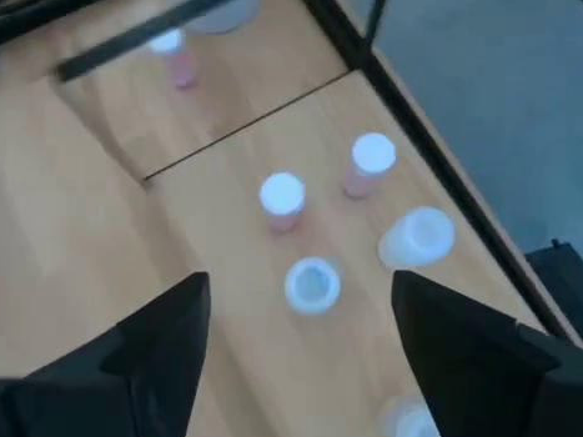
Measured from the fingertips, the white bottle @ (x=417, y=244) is 15.6 cm away.
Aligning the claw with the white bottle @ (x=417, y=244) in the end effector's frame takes 8.2 cm right and 4.5 cm down.
